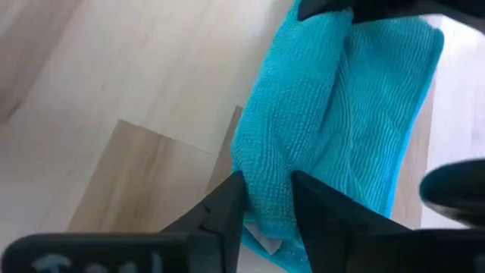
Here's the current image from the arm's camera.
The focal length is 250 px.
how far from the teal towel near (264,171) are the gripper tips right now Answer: 1.6 cm.
